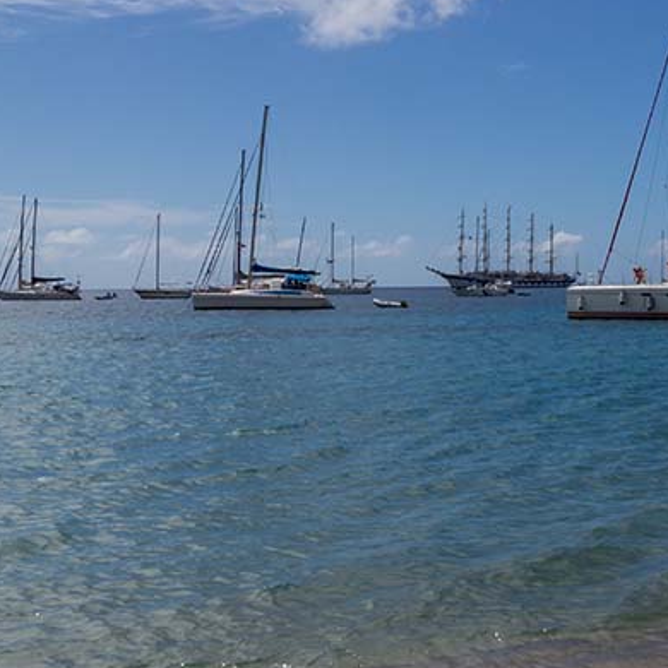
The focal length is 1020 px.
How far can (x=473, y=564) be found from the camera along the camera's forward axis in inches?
433

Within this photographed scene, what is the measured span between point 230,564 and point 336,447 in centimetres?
825

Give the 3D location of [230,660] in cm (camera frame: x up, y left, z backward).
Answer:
(-265, 84, -828)

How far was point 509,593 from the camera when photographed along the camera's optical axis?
32.5 ft

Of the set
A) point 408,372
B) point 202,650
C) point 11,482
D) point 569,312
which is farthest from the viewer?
point 569,312

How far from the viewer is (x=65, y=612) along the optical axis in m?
9.69

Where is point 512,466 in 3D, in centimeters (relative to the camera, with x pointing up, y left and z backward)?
(-224, -302, -1713)

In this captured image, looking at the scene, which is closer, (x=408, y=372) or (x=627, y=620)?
(x=627, y=620)

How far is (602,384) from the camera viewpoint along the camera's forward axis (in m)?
30.7

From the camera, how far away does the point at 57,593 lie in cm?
1031

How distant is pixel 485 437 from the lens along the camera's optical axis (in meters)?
20.5

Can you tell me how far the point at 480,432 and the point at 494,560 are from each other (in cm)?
1025

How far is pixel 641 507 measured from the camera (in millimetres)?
13679

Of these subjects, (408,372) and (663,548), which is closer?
(663,548)

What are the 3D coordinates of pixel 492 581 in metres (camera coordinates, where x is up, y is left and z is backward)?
(-2.52, -1.61, -10.31)

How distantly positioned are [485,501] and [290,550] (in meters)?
3.62

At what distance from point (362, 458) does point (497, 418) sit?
6203 mm

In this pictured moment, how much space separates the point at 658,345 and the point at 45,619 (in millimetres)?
40580

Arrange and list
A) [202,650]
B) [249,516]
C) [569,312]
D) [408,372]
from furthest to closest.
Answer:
[569,312] > [408,372] > [249,516] > [202,650]

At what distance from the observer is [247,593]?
401 inches

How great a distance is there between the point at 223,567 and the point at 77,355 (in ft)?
130

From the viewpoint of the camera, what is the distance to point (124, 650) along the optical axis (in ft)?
28.2

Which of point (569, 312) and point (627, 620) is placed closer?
point (627, 620)
